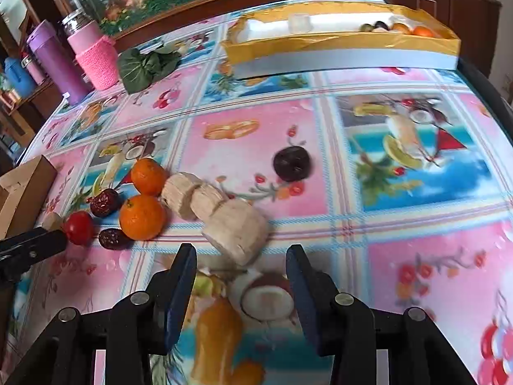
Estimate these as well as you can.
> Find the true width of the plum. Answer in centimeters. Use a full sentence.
The true width of the plum is 2.7 centimetres.
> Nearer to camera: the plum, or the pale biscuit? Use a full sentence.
Between the pale biscuit and the plum, the nearer to the camera turns out to be the pale biscuit.
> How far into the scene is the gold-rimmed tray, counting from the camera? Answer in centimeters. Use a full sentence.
In camera coordinates, the gold-rimmed tray has a depth of 23.3 centimetres.
